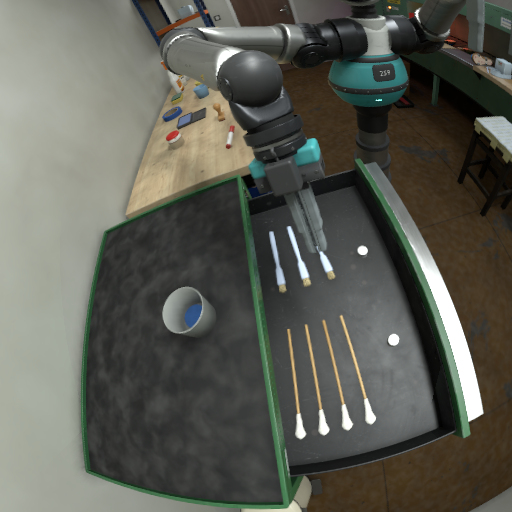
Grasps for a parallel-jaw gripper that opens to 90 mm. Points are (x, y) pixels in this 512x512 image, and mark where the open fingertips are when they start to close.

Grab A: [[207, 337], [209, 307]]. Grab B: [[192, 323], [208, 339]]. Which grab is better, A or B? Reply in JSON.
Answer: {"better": "B", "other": "finger_hits_object"}

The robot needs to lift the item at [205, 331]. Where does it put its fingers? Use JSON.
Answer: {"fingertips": [[196, 343], [214, 299]]}

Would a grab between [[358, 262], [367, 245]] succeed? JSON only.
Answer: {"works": true}

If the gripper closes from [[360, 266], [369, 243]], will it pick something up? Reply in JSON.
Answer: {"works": true}

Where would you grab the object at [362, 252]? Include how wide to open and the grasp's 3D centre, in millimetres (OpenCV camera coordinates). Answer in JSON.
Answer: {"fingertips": [[353, 252], [371, 255]], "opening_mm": 42, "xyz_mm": [233, -5, 511]}

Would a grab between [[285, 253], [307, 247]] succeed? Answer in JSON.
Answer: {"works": true}

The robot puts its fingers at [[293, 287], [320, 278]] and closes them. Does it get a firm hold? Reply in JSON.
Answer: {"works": false, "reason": "slips"}

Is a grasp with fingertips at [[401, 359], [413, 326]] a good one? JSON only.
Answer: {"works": false, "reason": "misses"}

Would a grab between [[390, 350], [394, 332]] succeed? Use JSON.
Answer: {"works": true}

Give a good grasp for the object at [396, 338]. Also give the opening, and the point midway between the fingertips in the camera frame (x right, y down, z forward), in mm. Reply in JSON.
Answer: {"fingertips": [[385, 332], [398, 349]], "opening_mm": 44, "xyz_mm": [257, 161, 406]}

